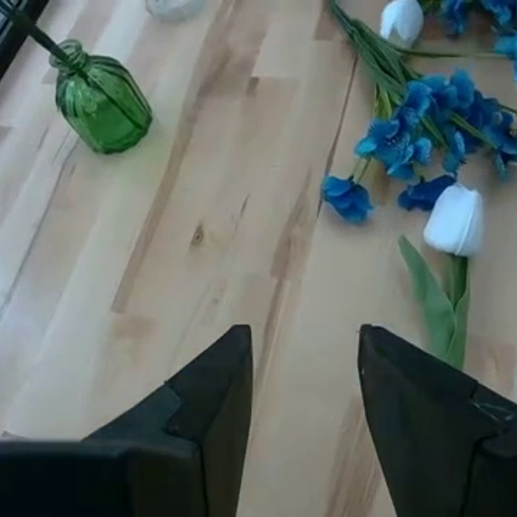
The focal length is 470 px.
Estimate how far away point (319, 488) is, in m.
0.255
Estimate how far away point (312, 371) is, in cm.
28.3
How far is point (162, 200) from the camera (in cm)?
36.3
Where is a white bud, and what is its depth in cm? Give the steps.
Location: (453, 234)
Opposite edges: (447, 251), (471, 190)
Span in the image = sqrt((471 - 447)^2 + (251 - 190)^2) = 66 px
Physical span: about 4.0 cm
Distance from the camera = focal length * physical span / span in the image = 470 * 4.0 / 66 = 28.5 cm
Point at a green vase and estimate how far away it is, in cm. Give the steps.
Location: (102, 102)
Opposite edges: (66, 119), (126, 70)
Span in the image = sqrt((126 - 66)^2 + (119 - 70)^2) = 77 px
Physical span: about 6.1 cm
Distance from the camera = focal length * physical span / span in the image = 470 * 6.1 / 77 = 37.2 cm
